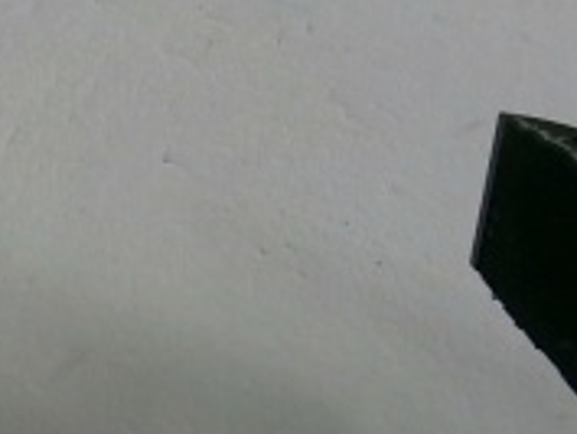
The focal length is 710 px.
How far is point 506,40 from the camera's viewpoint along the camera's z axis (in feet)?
0.687

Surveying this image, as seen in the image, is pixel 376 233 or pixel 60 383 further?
pixel 376 233

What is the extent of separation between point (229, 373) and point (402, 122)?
8.1 cm

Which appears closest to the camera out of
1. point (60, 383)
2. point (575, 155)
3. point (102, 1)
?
point (575, 155)

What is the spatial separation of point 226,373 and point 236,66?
8.6 centimetres

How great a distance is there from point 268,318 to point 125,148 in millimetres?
53

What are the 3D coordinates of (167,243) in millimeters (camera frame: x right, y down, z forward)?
(-26, 6, 149)

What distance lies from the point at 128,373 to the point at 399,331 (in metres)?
0.053

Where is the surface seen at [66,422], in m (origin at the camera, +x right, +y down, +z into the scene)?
(-0.039, 0.037, 0.122)

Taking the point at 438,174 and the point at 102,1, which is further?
the point at 102,1

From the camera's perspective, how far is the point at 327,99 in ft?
0.603

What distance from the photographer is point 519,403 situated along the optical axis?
14.1 centimetres

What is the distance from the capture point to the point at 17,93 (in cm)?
16.8

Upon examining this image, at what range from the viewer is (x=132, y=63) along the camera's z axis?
0.592 ft

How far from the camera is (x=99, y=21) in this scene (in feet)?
0.619

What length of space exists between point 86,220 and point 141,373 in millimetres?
37

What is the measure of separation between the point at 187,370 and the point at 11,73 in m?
0.092

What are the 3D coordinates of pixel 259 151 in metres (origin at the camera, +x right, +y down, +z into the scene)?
(-0.007, -0.015, 0.169)

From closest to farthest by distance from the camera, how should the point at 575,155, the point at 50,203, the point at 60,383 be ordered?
1. the point at 575,155
2. the point at 60,383
3. the point at 50,203

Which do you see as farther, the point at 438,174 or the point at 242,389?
the point at 438,174

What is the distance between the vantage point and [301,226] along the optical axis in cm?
15.8

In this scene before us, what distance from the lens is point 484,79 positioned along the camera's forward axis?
7.77 inches

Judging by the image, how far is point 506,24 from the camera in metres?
0.214
